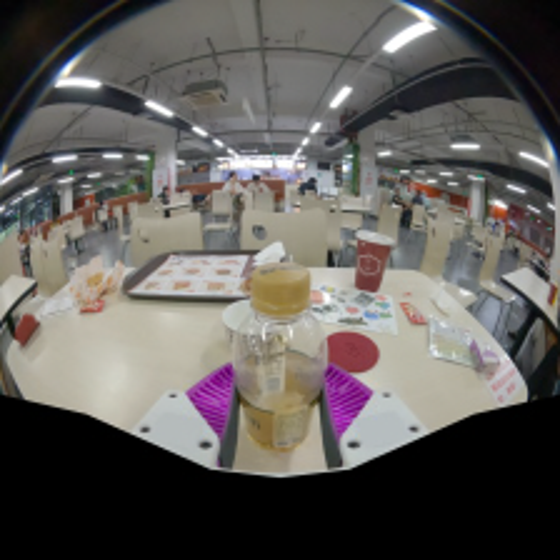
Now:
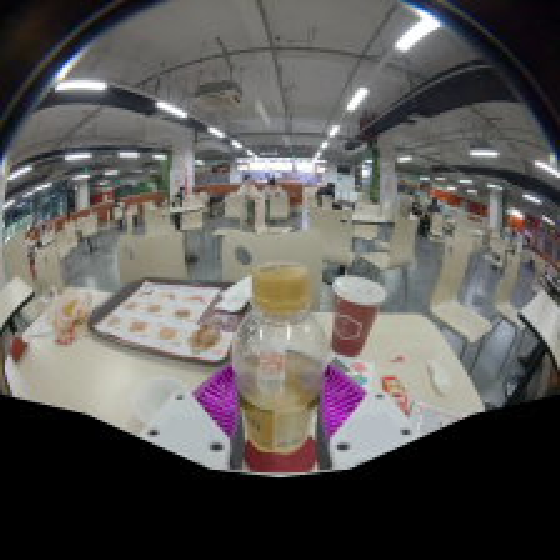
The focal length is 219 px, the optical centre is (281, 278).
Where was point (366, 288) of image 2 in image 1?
[380, 236]
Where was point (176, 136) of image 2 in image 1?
[158, 136]
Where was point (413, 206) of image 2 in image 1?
[394, 198]
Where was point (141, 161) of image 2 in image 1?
[123, 162]
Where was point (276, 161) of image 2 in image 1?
[256, 158]
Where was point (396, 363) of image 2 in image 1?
[406, 296]
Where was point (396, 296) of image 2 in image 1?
hidden
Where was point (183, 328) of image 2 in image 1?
[229, 281]
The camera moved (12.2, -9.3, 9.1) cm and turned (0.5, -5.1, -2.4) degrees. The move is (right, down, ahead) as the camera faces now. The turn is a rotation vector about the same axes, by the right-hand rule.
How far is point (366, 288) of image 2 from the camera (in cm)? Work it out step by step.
Same point in image 1: (380, 236)
Lens distortion: too large to triangulate
Depth by eye: about 32.4 cm
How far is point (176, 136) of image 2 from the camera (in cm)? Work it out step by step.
Same point in image 1: (158, 136)
Lens distortion: too large to triangulate
Depth by eye: about 550.9 cm
